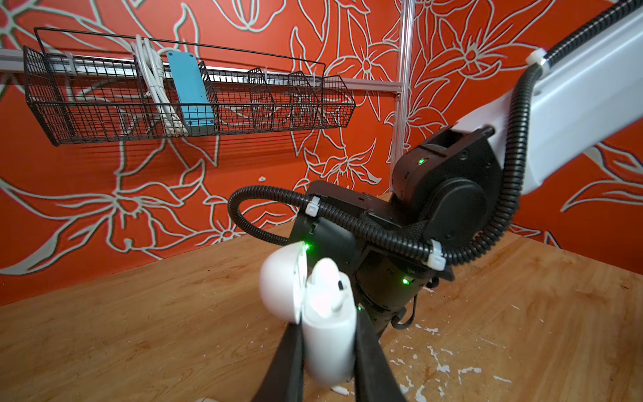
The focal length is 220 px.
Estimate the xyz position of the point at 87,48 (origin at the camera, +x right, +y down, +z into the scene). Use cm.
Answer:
(-44.1, -24.8, 41.5)

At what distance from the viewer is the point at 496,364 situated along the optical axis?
29.7 centimetres

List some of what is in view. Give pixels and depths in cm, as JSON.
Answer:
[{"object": "glossy white plastic charging case", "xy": [328, 347], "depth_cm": 7.2}]

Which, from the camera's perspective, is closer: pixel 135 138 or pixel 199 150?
pixel 135 138

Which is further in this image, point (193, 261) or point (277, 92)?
point (277, 92)

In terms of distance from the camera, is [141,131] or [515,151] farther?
[141,131]

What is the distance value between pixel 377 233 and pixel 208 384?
11.77 inches

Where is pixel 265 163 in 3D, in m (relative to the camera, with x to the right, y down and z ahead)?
(-0.181, -0.083, 0.666)

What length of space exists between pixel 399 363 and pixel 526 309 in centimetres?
25.1

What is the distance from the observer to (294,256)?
0.082 m

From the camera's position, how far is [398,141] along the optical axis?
0.942 meters

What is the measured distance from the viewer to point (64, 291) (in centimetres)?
44.5

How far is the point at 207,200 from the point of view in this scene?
59.9cm

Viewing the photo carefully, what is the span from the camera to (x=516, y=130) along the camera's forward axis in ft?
0.448

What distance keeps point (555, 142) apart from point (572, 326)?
0.375 meters

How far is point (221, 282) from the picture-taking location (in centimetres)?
45.7

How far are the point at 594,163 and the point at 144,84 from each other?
1005mm

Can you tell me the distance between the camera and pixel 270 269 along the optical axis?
0.263 ft
